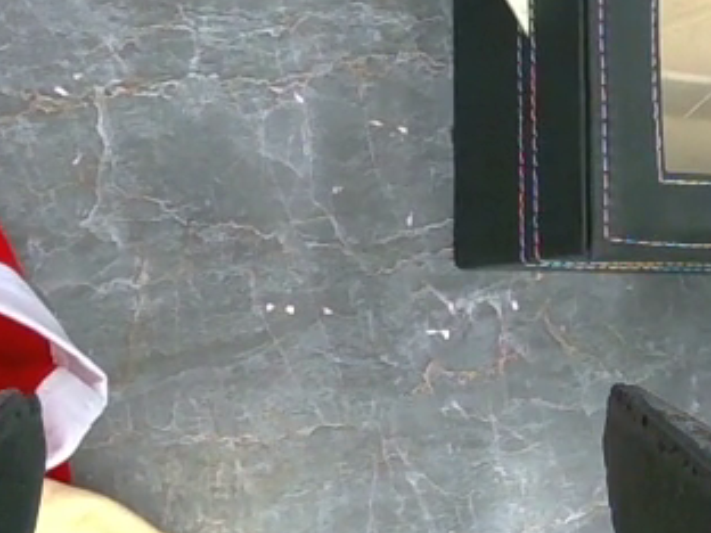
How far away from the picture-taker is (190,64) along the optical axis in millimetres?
324

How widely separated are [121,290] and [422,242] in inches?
4.31

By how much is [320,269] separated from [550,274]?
0.313 feet

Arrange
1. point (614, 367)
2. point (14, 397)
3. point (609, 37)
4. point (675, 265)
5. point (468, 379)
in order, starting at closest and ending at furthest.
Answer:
point (14, 397), point (609, 37), point (675, 265), point (468, 379), point (614, 367)

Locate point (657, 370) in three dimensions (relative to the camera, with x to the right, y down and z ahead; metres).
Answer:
(0.121, 0.042, 0.399)

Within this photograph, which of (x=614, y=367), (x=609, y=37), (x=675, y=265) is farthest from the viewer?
(x=614, y=367)

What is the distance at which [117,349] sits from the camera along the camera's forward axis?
31.0cm

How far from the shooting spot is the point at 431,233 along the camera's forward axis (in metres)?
0.359

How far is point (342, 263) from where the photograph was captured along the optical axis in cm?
34.4

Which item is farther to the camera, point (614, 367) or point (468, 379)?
point (614, 367)

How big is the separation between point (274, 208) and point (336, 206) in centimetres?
2.3

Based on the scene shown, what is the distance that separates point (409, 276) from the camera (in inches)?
13.93

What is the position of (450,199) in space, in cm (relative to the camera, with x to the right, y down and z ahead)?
(3.4, -2.5, 36.3)

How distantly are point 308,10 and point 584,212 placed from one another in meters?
0.121

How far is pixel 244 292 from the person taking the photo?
0.328 metres

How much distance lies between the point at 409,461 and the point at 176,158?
0.438ft

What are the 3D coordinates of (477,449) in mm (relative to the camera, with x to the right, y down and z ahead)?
(45, 68, 363)

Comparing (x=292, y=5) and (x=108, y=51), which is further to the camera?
(x=292, y=5)

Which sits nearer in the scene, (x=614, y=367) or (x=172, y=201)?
(x=172, y=201)

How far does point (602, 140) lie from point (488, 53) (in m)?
0.065

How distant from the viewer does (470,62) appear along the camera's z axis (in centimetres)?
35.2

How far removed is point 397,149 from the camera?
1.163 feet

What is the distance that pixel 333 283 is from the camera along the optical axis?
0.342 meters
